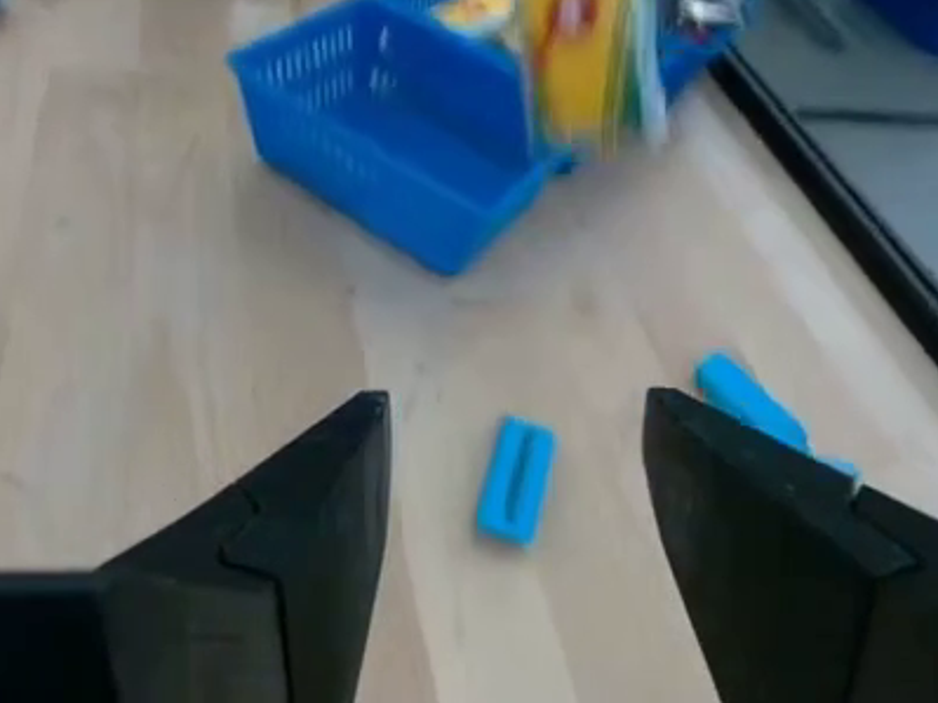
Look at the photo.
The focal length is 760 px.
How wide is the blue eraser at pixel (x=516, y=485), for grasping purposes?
I'd say 2.4 centimetres.
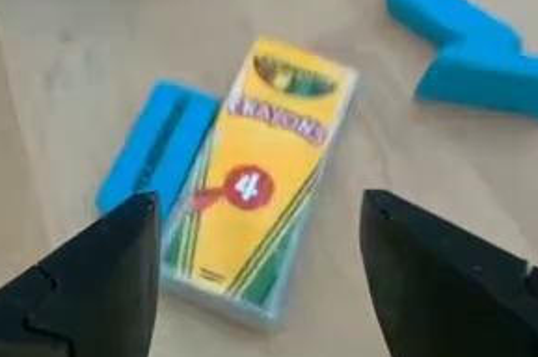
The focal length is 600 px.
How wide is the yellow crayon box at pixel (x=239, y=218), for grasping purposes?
I'd say 3.6 centimetres.
